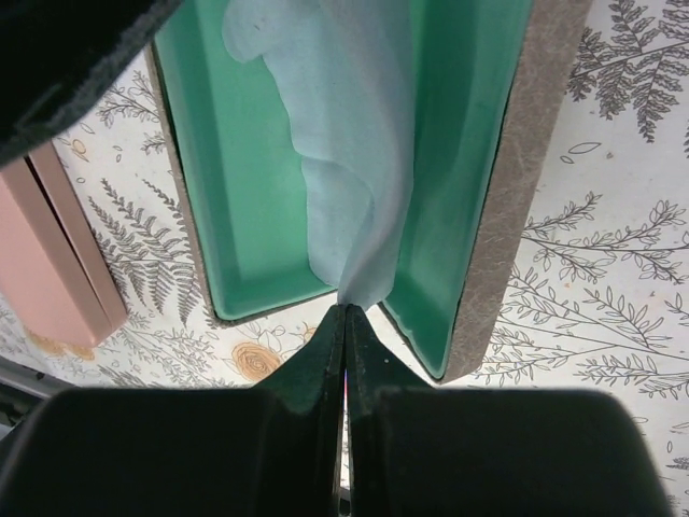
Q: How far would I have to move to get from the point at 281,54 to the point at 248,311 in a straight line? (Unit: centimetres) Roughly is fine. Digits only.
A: 9
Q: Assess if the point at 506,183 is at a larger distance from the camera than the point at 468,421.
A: Yes.
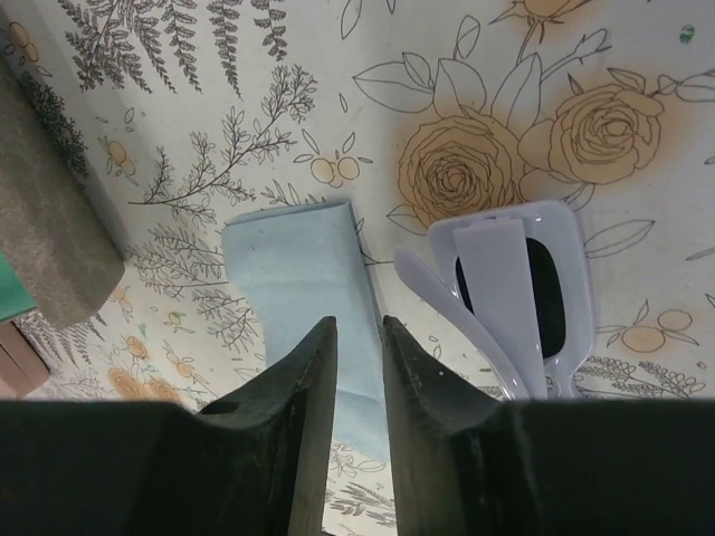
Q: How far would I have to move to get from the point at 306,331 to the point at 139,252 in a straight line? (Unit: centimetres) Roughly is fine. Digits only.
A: 10
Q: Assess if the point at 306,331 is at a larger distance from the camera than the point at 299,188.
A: Yes.
